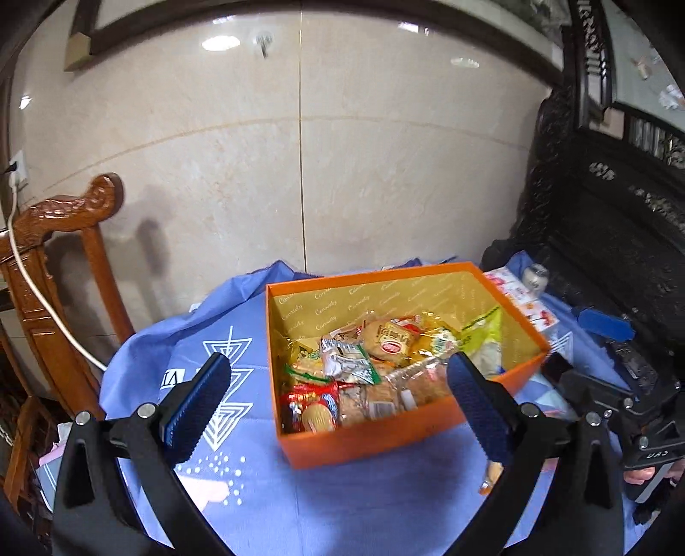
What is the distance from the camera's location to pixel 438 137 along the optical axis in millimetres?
409

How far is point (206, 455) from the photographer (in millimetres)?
246

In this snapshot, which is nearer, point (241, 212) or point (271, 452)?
point (271, 452)

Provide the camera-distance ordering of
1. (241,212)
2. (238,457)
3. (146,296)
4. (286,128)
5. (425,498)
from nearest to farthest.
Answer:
1. (425,498)
2. (238,457)
3. (286,128)
4. (241,212)
5. (146,296)

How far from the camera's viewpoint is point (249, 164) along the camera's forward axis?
37.4cm

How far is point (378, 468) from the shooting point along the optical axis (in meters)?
0.251

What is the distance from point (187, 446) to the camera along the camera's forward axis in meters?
0.064

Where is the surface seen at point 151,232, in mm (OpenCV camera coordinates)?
(-342, -91, 387)

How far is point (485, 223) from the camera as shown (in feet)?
1.779

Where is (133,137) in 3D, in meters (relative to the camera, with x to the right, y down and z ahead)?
(-0.338, -0.238, 0.286)

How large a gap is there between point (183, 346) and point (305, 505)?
0.321m

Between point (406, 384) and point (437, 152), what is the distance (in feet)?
1.322

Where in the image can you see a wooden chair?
(41, 286)

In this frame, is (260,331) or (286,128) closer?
(286,128)

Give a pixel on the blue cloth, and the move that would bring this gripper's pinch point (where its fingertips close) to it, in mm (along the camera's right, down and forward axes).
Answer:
(325, 504), offset (-15, 210, 82)

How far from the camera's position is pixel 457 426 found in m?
0.289

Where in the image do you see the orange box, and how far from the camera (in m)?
(397, 437), 0.238 m

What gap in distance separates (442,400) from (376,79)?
0.454 meters

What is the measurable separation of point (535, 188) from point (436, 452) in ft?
1.704

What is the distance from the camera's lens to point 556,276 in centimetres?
45.6
